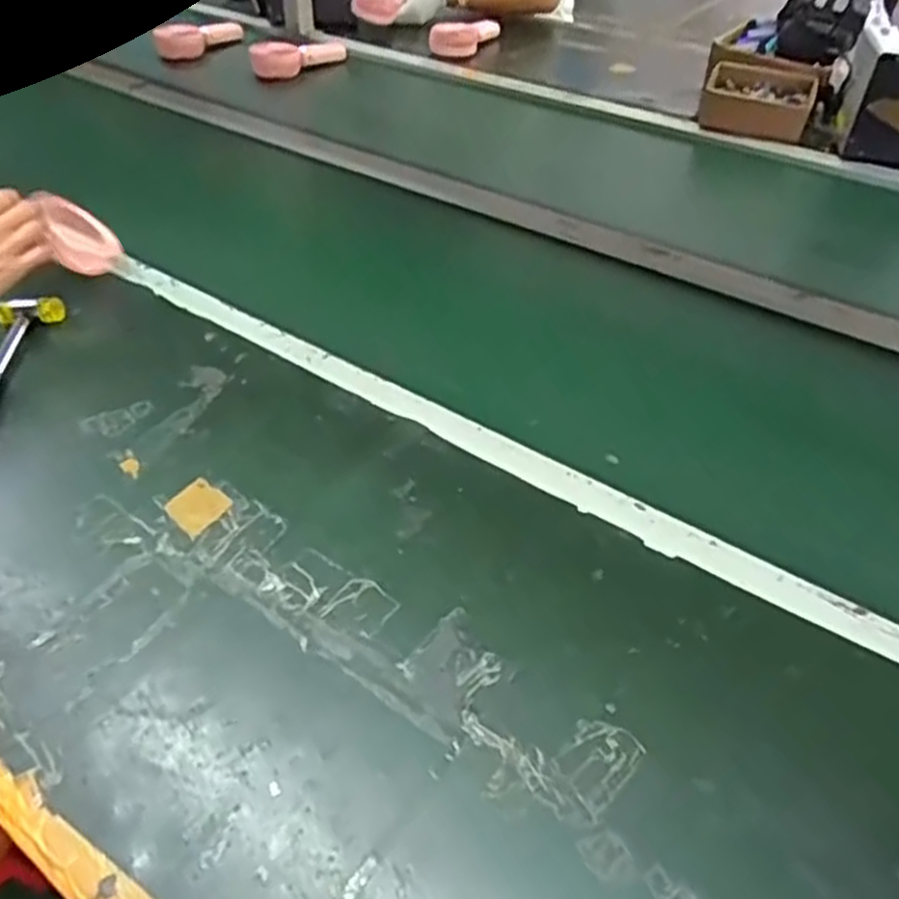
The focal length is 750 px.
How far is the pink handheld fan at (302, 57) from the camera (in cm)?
131.2
